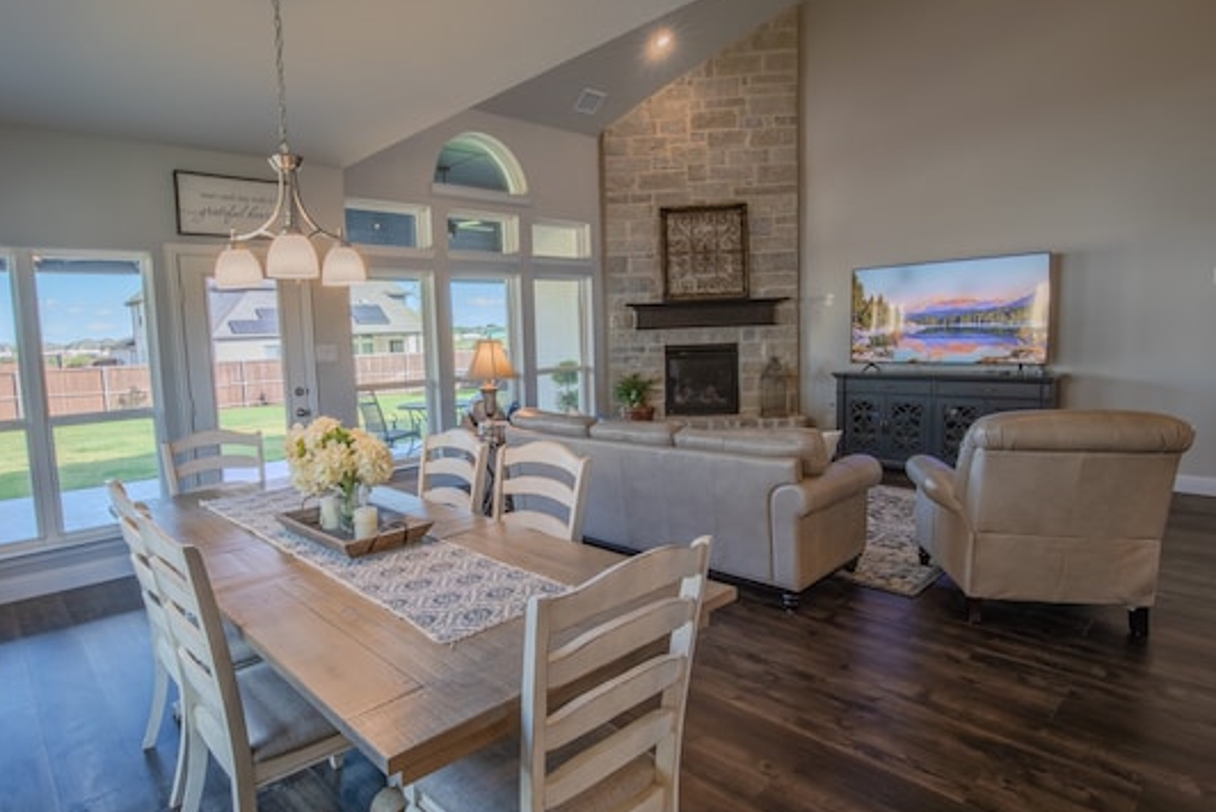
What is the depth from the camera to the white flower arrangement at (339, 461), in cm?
210.5
